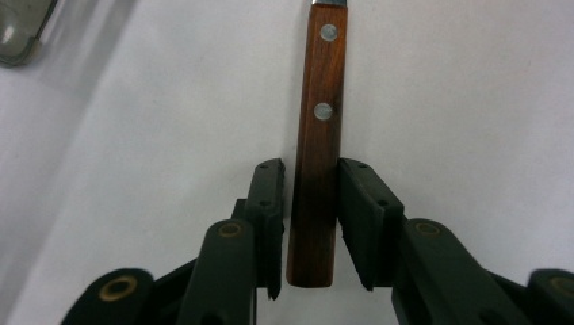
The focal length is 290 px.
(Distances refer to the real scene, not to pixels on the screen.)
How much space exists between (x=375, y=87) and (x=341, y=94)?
2.5 centimetres

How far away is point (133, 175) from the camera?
0.359ft

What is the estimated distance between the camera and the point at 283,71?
0.109m

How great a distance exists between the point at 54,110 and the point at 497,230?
0.173 m

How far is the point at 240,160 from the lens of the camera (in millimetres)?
110

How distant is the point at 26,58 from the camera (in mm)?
105

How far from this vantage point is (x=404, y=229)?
6.5cm

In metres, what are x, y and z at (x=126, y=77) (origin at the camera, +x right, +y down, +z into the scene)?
(-0.060, -0.032, 0.109)

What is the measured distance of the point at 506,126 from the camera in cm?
11.0

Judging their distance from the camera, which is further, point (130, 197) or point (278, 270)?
point (130, 197)

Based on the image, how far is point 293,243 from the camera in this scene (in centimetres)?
9.1

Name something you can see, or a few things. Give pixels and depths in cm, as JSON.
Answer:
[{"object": "handle", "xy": [318, 163], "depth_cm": 9.0}]

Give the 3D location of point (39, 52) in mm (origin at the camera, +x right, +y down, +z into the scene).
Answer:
(-91, -41, 108)

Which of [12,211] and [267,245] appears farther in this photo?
[12,211]

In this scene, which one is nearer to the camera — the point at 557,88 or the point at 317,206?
the point at 317,206

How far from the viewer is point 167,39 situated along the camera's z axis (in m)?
0.108

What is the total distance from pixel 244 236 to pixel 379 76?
0.262 feet

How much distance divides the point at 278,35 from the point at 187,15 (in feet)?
0.113
